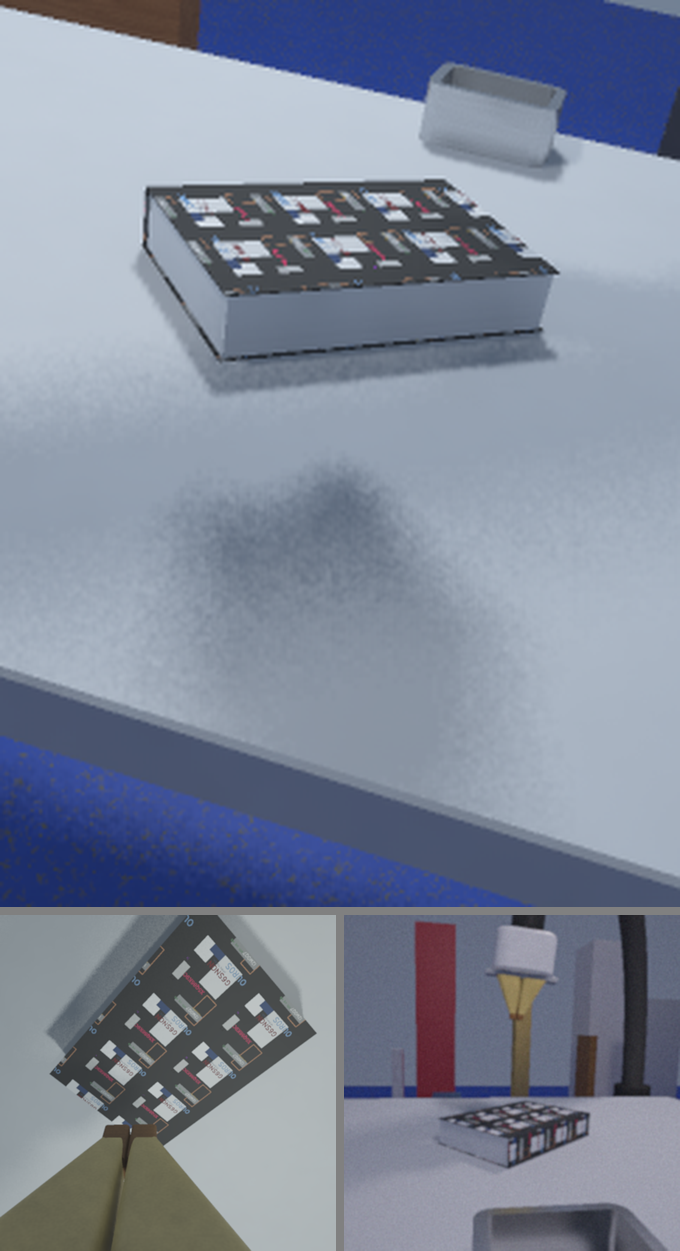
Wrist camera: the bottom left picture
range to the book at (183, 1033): 222 millimeters
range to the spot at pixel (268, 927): 212 millimeters
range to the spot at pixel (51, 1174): 364 millimeters
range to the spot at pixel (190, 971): 200 millimeters
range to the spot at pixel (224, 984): 202 millimeters
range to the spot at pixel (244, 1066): 231 millimeters
